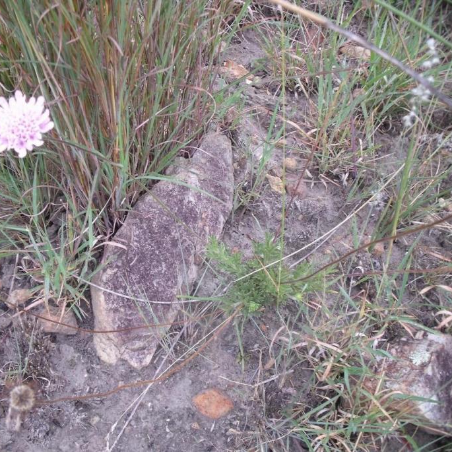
Tell me the distance between the grey stone near (160, 253) and the pink scabious flower near (18, 123). (in meters)
Answer: 0.178
Camera-to-point (185, 51) range? (in meters)
Answer: 0.521
Quick one: depth of the pink scabious flower near (18, 123)? (in meters)
Answer: 0.397
Depth reading at the grey stone near (160, 253)? (in meters)
Answer: 0.518
Tell me how far into the scene point (164, 266) sits, measured from the camera. (in meters)
Answer: 0.517
